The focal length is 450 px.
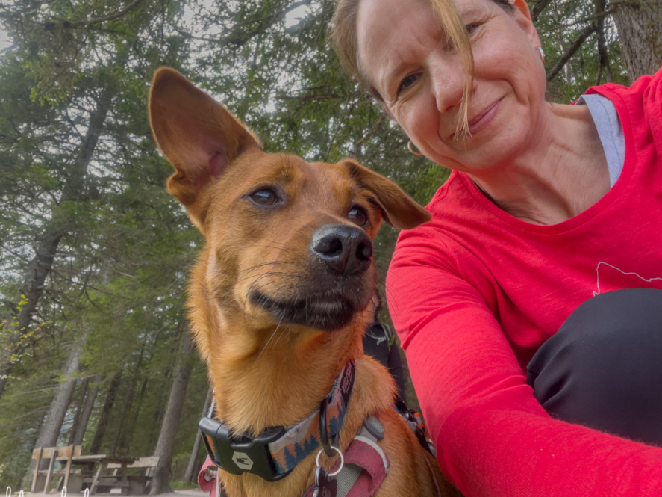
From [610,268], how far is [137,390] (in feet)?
119

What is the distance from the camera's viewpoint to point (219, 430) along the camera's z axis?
6.24 feet

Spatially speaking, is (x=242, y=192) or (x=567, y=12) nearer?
(x=242, y=192)

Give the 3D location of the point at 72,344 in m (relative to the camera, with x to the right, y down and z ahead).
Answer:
(-8.93, 3.30, 16.12)

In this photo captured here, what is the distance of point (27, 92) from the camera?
1369cm

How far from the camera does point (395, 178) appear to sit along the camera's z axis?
6389 millimetres

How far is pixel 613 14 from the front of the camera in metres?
4.17

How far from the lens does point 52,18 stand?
5.55 metres

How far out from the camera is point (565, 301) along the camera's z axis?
1.89 meters

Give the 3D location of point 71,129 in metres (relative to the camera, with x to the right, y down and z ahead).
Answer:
(-8.51, -3.91, 15.09)

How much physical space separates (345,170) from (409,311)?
3.42ft

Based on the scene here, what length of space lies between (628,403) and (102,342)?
14322mm

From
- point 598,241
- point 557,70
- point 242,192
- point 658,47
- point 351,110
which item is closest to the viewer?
point 598,241

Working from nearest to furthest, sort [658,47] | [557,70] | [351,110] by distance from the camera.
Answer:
[658,47] → [557,70] → [351,110]

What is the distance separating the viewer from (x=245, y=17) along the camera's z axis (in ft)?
19.5

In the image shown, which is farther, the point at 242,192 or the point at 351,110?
the point at 351,110

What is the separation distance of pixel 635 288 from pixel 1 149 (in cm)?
1547

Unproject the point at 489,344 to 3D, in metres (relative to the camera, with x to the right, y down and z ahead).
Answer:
(0.56, 0.34, 1.57)

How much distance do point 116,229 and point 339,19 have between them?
412 inches

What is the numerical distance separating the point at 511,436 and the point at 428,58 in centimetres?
161

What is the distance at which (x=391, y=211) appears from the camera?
2596 millimetres

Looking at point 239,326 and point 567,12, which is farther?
point 567,12

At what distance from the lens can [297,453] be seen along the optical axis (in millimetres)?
1806
